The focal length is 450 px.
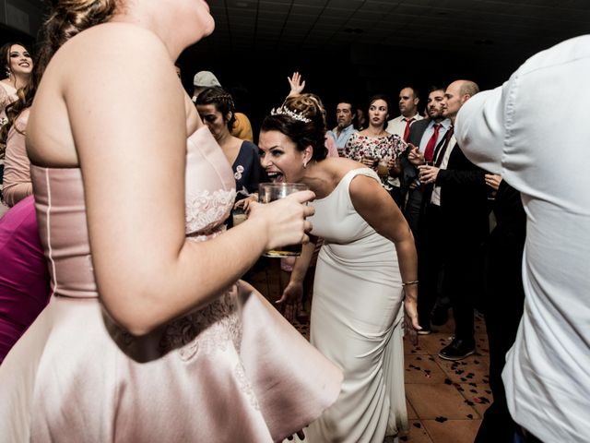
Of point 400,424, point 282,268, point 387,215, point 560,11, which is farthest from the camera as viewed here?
point 560,11

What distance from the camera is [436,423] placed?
2490 mm

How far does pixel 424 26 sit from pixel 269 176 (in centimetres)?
850

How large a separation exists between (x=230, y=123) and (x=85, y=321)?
119 inches

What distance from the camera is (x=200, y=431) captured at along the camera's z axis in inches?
29.1

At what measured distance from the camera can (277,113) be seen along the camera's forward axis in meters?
2.27

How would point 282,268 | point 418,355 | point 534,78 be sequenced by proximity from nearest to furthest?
point 534,78
point 418,355
point 282,268

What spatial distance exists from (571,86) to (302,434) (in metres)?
0.92

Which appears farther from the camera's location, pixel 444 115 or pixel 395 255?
pixel 444 115

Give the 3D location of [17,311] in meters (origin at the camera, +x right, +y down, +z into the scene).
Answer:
(-0.71, 0.23, 1.15)

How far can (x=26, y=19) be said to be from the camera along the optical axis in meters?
7.52

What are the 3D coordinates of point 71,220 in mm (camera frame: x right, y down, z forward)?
(-335, -2, 669)

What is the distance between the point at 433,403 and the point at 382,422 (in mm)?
677

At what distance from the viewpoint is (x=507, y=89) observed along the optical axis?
83cm

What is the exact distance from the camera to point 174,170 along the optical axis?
1.89 ft

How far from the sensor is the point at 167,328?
0.74m

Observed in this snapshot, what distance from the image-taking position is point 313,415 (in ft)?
3.05

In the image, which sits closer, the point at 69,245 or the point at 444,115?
the point at 69,245

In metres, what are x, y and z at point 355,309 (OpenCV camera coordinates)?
(0.29, 0.42, 2.12)

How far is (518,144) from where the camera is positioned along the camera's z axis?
2.74 ft

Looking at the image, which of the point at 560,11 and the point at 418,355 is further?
the point at 560,11

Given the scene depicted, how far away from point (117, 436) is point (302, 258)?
5.58 ft

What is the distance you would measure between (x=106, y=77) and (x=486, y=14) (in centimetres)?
956
